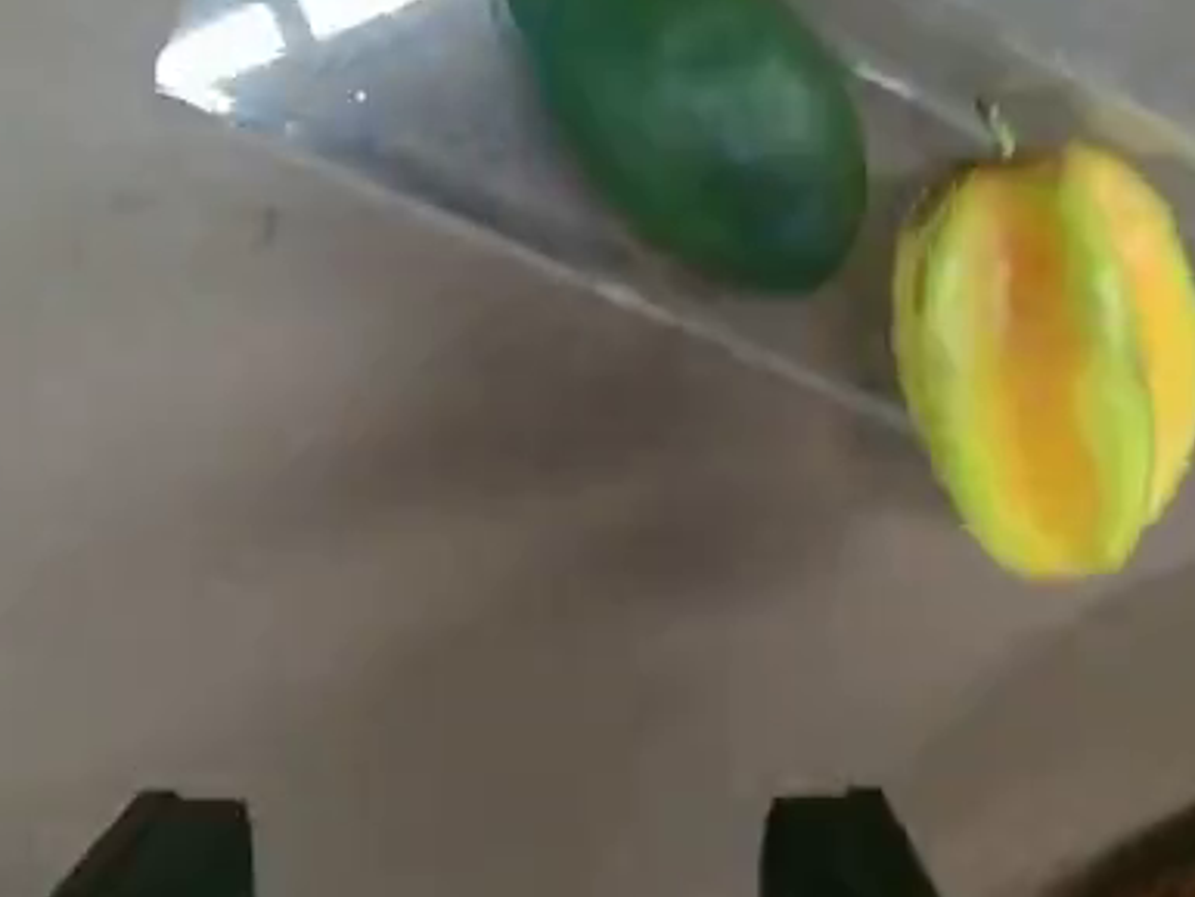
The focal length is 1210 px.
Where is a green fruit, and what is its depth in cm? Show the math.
Location: (703, 113)
Edges: (590, 178), (784, 0)
Apparent size = √((784 − 590)² + (178 − 0)²) = 263 px
Physical size ≈ 5.3 cm
Distance from the camera = focal length × physical size / apparent size = 1210 × 5.3 / 263 = 24.4 cm
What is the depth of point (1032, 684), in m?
0.39
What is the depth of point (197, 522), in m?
0.34
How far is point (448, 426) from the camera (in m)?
0.34
